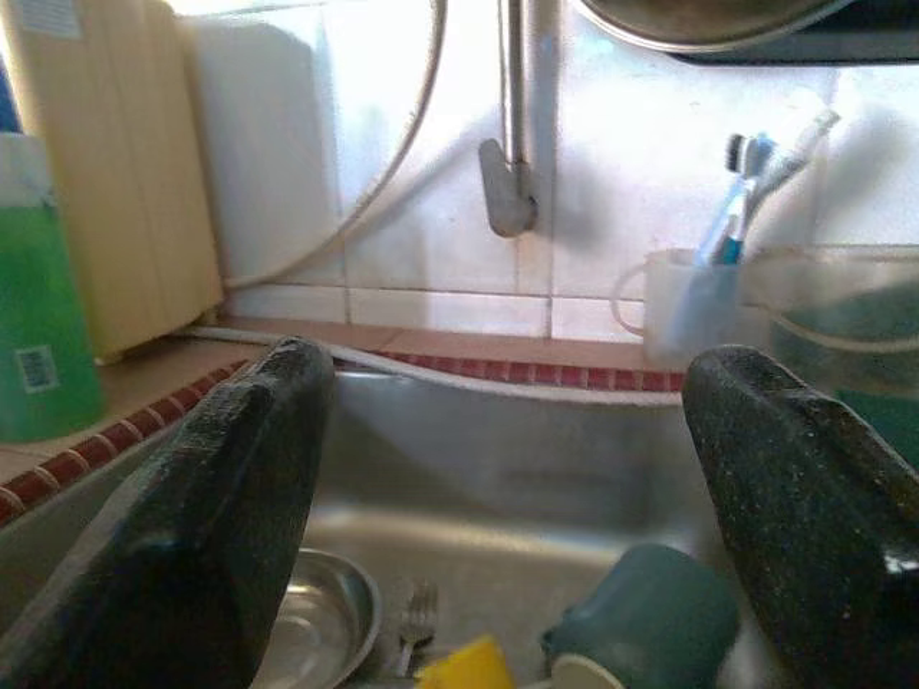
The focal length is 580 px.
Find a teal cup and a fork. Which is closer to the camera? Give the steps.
Teal cup: at (646, 632), depth ≈ 30.9 cm
Fork: at (415, 617), depth ≈ 40.4 cm
Comparison: 30.9 < 40.4
Answer: teal cup
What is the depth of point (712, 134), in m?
0.421
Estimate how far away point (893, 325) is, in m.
0.328
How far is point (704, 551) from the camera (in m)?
0.393
